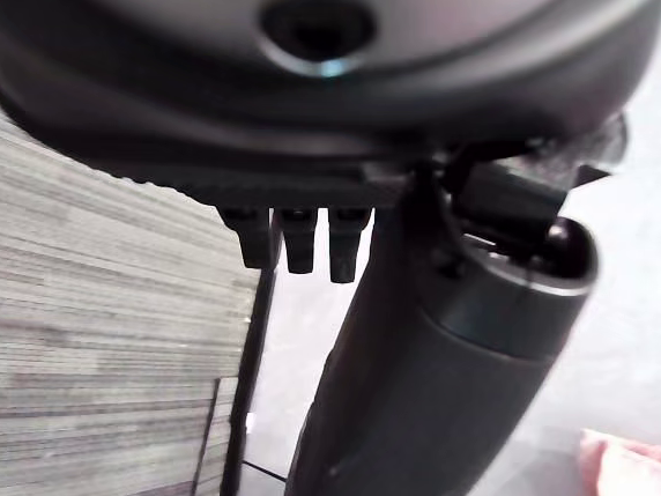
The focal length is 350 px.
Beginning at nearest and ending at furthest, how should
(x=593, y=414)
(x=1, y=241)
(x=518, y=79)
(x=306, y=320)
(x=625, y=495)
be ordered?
(x=518, y=79) → (x=625, y=495) → (x=593, y=414) → (x=1, y=241) → (x=306, y=320)

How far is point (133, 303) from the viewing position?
0.676 metres

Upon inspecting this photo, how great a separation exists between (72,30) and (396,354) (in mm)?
65

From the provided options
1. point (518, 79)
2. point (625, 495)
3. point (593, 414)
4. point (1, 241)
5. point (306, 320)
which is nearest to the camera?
point (518, 79)

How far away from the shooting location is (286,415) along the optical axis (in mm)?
688

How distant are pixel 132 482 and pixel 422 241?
32.24 inches

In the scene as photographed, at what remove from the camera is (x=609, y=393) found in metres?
0.435

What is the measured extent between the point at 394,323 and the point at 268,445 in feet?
2.475

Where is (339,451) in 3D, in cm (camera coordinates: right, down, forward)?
(0.2, 4.1, 7.0)

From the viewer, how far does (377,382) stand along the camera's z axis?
63 mm

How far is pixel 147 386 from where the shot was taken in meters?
0.684

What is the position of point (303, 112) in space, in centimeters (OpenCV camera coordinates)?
(-0.4, -1.9, 5.3)

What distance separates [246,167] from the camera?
0.063 metres

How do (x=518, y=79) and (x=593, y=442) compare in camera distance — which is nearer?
(x=518, y=79)

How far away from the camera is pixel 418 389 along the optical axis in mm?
59

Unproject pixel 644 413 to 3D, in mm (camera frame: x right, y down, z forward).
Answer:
(362, 191, 395)

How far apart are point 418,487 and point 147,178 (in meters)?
0.079

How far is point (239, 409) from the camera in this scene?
0.750m

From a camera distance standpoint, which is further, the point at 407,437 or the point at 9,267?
the point at 9,267

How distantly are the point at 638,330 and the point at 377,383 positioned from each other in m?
0.532

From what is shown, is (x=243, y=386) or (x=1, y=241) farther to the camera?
(x=243, y=386)

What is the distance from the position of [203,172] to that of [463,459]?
7.0 cm

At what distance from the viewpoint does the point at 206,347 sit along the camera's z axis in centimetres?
80.1
